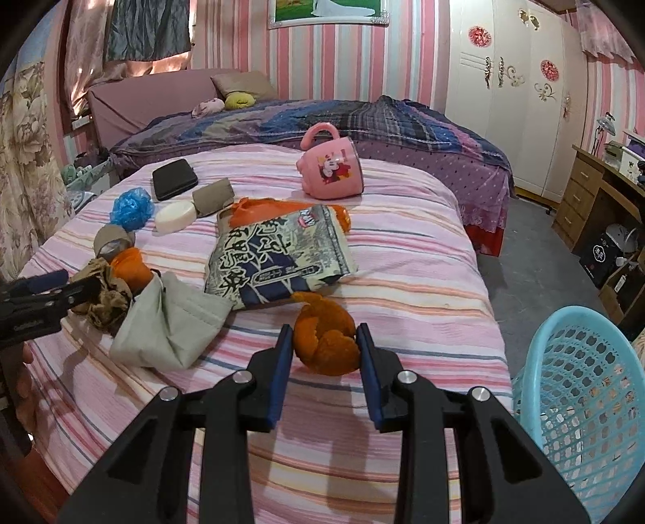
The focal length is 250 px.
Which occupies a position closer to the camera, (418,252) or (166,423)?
(166,423)

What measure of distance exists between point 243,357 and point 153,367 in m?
0.066

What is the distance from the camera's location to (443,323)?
0.163 metres

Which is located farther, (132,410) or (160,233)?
(160,233)

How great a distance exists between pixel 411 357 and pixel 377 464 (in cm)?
7.0

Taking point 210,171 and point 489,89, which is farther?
point 489,89

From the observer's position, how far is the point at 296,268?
177mm

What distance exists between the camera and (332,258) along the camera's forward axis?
0.591 ft

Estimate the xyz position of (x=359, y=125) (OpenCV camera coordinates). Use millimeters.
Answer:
(133, -496, 806)

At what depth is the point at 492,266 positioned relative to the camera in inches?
39.36

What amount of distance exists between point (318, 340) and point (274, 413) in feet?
0.149

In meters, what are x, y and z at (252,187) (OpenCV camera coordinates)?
(-0.102, -0.108, 0.344)

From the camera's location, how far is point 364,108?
1.253 meters

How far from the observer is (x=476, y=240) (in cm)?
85.3

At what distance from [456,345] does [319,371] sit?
0.337 feet

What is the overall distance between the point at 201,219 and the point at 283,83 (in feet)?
9.447

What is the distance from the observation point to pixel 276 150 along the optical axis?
441 millimetres

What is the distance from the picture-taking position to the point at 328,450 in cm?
10.1

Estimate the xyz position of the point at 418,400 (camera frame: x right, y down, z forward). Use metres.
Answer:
(0.029, 0.042, 0.064)

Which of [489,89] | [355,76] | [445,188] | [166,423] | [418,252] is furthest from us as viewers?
[355,76]

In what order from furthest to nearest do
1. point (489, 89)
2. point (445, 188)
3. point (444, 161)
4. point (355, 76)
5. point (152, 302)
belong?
1. point (355, 76)
2. point (489, 89)
3. point (444, 161)
4. point (445, 188)
5. point (152, 302)

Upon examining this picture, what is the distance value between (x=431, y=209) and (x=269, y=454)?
0.304 m

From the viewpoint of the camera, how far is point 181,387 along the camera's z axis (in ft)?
0.408
